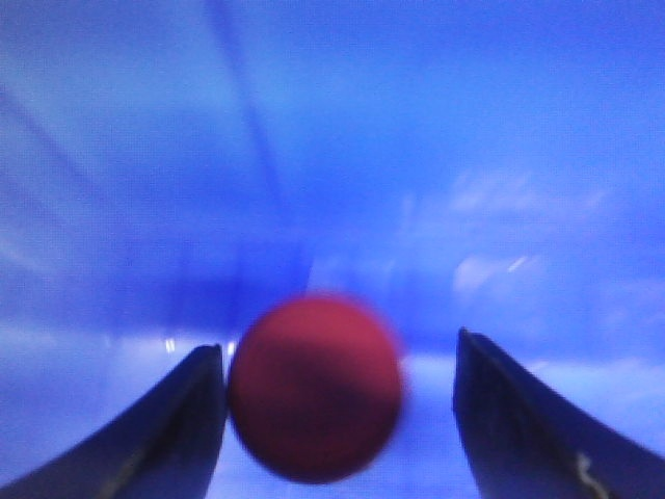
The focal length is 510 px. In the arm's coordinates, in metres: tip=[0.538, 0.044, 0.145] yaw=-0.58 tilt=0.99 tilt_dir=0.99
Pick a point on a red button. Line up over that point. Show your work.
Red button: pixel (315, 388)
Going straight down, the gripper lands at: (342, 378)
Offset right in the image ≈ -0.005 m
Offset up in the image ≈ -0.005 m
Image right, in the arm's axes = (cos(yaw), sin(yaw)) = (cos(-0.58), sin(-0.58)) = (0.836, -0.548)
Image up, in the arm's axes = (-sin(yaw), cos(yaw)) = (0.548, 0.836)
Move = offset right * image right + offset up * image up = -0.005 * (0.836, -0.548) + (-0.005) * (0.548, 0.836) = (-0.007, -0.001) m
Goal = tip + move = (0.538, 0.044) + (-0.007, -0.001) = (0.531, 0.043) m
Length of the move = sqrt((-0.007)^2 + (-0.001)^2) = 0.007 m
Lined up already (within 0.02 m)? 0.007 < 0.02, so yes
